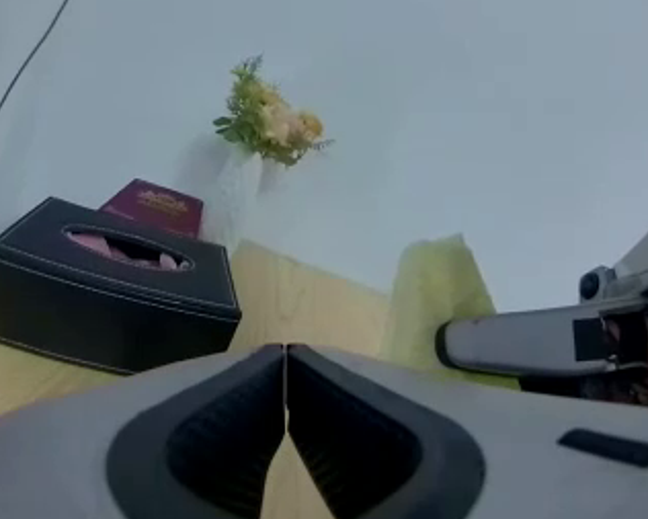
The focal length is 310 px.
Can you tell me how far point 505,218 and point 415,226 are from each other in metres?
0.239

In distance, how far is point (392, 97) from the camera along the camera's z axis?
59.9 cm

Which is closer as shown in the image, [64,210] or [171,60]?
[64,210]

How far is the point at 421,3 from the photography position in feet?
1.751

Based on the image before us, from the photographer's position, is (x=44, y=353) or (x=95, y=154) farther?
(x=95, y=154)

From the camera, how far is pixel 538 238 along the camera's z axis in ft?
2.445

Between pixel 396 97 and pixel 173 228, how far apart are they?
0.519 metres

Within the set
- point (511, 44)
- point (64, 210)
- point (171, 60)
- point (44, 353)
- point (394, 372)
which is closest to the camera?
point (394, 372)

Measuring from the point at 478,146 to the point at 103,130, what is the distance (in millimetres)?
861

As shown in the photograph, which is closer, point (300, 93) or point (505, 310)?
point (300, 93)

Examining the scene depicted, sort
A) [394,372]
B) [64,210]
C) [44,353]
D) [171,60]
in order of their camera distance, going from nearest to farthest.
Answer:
[394,372] → [44,353] → [64,210] → [171,60]

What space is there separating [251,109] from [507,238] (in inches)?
26.48

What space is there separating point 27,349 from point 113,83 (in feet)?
1.993

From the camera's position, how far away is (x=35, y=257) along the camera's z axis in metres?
0.171

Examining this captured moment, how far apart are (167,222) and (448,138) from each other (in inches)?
23.61

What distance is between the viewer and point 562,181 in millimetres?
702

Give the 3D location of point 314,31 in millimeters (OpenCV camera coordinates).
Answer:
(-8, -472, 537)

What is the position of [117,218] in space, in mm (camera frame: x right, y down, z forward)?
(-213, -36, 278)

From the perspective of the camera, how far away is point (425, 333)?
0.161m

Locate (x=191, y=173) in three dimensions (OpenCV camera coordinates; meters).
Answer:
(-0.284, -0.180, 0.606)

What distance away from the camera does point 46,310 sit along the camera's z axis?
185 millimetres

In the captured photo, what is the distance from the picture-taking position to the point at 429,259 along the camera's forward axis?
0.170 metres

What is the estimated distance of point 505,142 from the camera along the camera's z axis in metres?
0.654
